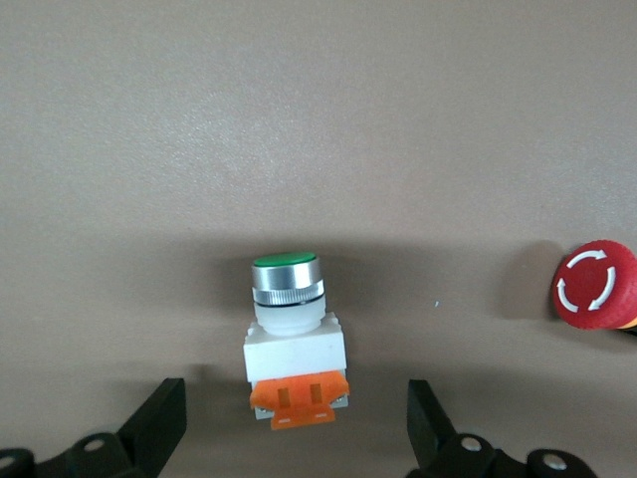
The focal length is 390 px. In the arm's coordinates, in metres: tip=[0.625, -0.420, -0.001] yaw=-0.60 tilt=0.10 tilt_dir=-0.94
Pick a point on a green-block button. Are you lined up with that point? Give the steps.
Green-block button: pixel (289, 258)
Spot straight below the gripper: (297, 389)
Error right in the picture ≈ -0.002 m
Error up in the picture ≈ 0.057 m
Picture right, in the arm's axes = (cos(yaw), sin(yaw)) = (cos(-0.60), sin(-0.60)) = (0.825, -0.565)
Picture up, in the arm's axes = (-sin(yaw), cos(yaw)) = (0.565, 0.825)
Move = error right · picture right + error up · picture up = -0.002 · (0.825, -0.565) + 0.057 · (0.565, 0.825) = (0.031, 0.048) m
Target = tip + move = (0.625, -0.420) + (0.031, 0.048) = (0.656, -0.372) m
Distance to move = √(0.031² + 0.048²) = 0.057 m
Lined up (within 0.02 m)? 0.057 ≥ 0.02, so no
